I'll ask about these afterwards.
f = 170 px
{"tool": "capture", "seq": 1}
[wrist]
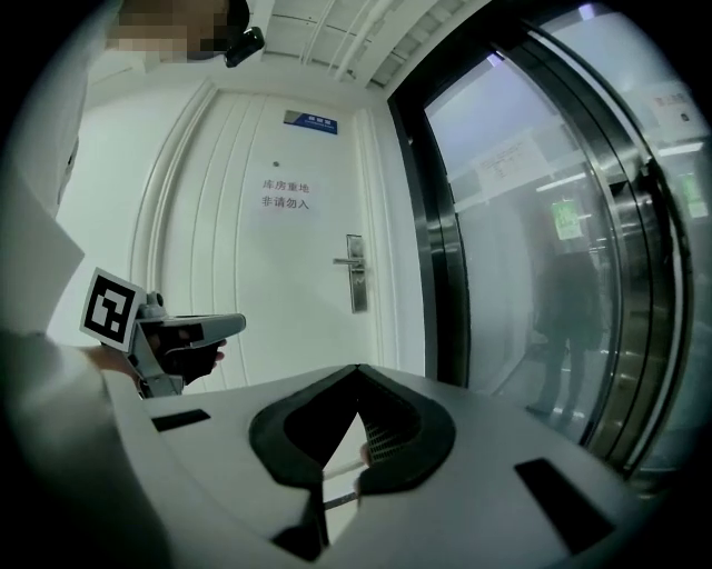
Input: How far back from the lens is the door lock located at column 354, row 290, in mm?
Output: 696 millimetres
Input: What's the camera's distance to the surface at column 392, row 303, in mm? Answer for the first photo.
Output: 722 millimetres
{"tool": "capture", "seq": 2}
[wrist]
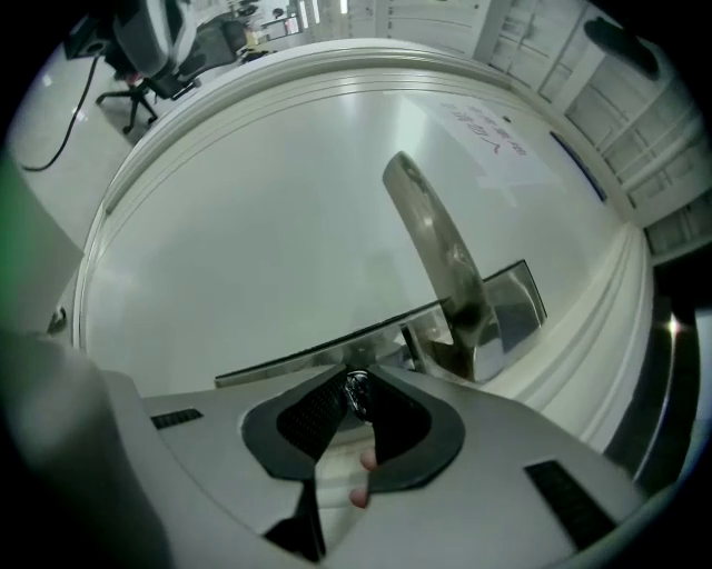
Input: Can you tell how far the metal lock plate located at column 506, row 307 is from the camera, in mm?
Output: 124 millimetres
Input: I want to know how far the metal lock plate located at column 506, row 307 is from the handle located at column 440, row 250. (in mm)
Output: 117 millimetres
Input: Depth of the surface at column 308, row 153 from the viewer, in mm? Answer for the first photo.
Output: 659 millimetres
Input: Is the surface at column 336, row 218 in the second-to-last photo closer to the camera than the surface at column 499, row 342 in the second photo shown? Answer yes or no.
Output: no
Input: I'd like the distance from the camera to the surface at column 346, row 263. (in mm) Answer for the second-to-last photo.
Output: 634 millimetres
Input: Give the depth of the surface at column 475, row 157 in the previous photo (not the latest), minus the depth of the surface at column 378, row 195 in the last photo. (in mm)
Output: 455 millimetres
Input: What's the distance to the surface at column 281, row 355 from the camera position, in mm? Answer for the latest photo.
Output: 125 millimetres
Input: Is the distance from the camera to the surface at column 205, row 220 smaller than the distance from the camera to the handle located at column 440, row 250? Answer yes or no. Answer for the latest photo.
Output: no
